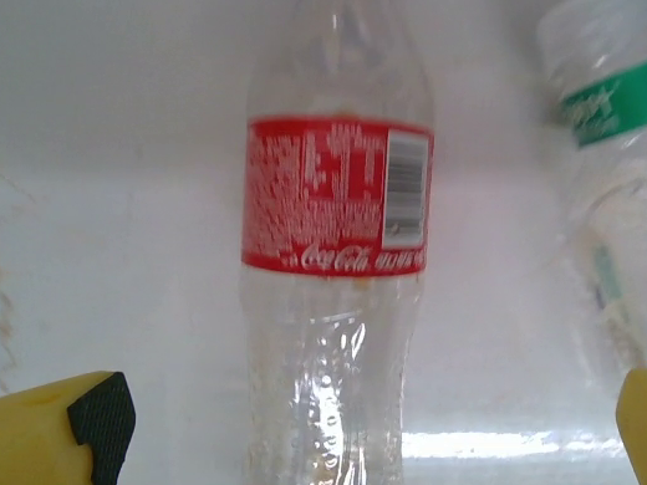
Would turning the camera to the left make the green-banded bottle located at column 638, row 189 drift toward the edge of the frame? Yes.
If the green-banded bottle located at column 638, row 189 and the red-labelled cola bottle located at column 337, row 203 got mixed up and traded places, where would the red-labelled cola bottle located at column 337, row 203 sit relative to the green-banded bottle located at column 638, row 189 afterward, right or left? Right.
